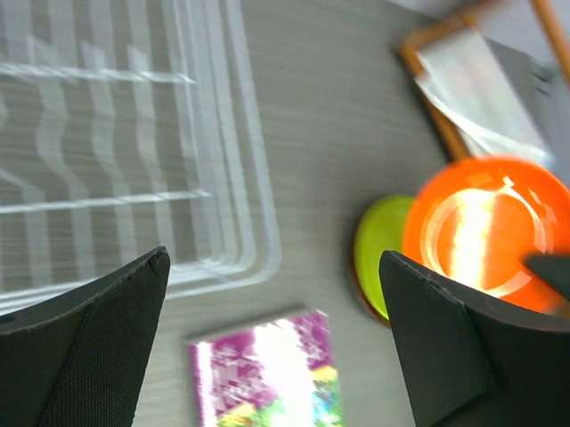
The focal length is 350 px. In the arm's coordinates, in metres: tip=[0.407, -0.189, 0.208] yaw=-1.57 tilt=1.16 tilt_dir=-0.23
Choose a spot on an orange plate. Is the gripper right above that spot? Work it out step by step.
Orange plate: at (490, 211)
Spot straight below the gripper: (182, 277)
Offset right in the image ~ 0.233 m
Offset up in the image ~ 0.055 m
Image right, in the arm's axes = (cos(yaw), sin(yaw)) = (cos(-1.57), sin(-1.57)) = (0.001, -1.000)
Image up, in the arm's axes = (-sin(yaw), cos(yaw)) = (1.000, 0.001)
Move = offset right * image right + offset up * image up = 0.233 * (0.001, -1.000) + 0.055 * (1.000, 0.001) = (0.055, -0.233) m
New position = tip + move = (0.407, -0.189) + (0.055, -0.233) = (0.462, -0.422) m
Length of the move = sqrt(0.055**2 + (-0.233)**2) = 0.239 m
Lined up (within 0.02 m)? 0.239 >= 0.02, so no
